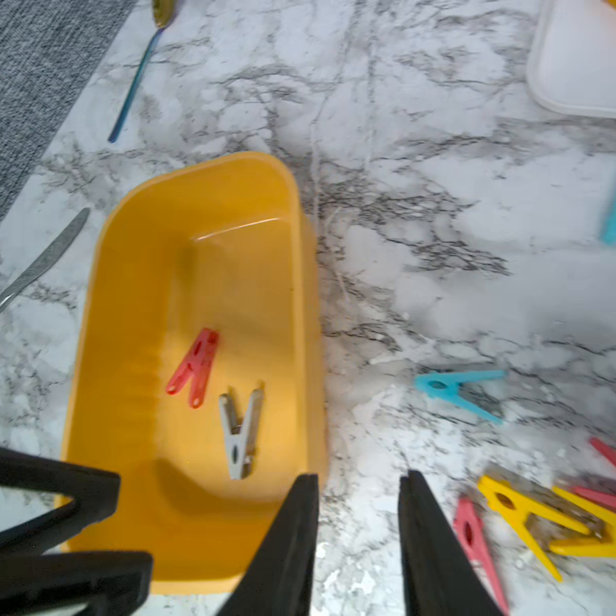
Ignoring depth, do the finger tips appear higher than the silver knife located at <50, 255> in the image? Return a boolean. False
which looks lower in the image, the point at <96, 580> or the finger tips The point at <96, 580>
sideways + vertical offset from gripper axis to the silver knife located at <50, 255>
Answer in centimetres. 33.0 centimetres left, 3.7 centimetres down
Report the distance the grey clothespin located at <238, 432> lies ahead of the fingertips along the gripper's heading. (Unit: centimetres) 11.9 centimetres
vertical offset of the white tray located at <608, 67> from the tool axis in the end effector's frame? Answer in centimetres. 11.7 centimetres up
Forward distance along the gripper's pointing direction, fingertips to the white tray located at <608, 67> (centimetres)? 24.0 centimetres
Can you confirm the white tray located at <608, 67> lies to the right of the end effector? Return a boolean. True
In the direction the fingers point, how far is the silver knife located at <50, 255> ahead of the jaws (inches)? 11.1 inches
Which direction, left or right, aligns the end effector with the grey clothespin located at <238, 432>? Left
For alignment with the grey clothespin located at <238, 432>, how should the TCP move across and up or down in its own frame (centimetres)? 8.7 centimetres left, 10.3 centimetres down
